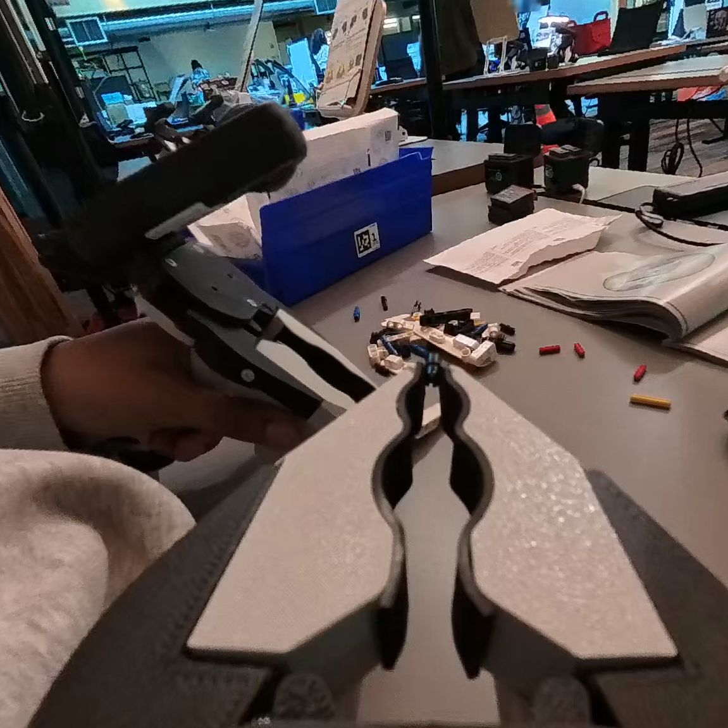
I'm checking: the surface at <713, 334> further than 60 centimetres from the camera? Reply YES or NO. NO
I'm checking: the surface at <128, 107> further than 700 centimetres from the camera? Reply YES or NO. NO
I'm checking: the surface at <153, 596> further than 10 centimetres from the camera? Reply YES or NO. NO
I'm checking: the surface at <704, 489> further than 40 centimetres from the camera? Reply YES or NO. NO
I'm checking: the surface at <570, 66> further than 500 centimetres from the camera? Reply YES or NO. NO
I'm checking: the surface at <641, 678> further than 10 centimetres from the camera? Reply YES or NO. NO
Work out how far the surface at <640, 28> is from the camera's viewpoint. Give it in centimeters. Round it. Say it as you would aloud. two hundred ninety-seven centimetres
